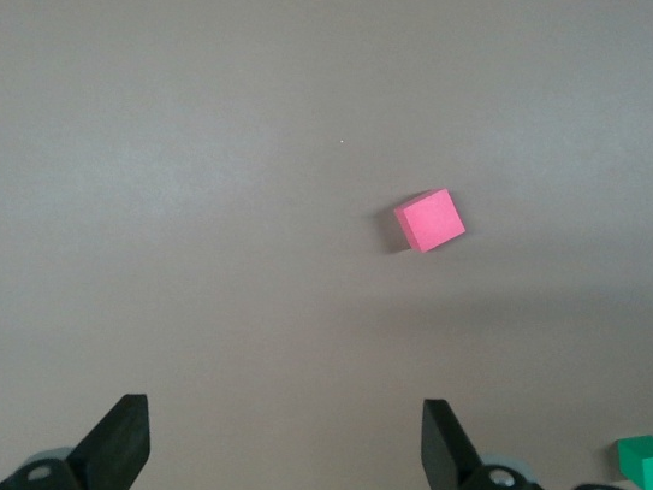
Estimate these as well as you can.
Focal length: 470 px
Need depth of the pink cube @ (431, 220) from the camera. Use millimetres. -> Approx. 572 millimetres.
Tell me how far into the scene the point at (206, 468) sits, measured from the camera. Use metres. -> Approx. 0.654 metres.
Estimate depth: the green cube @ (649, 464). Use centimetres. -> Approx. 61.5 centimetres.
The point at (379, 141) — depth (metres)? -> Approx. 0.620 metres.
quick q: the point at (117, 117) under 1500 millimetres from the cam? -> Yes.
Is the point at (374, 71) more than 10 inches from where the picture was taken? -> Yes.
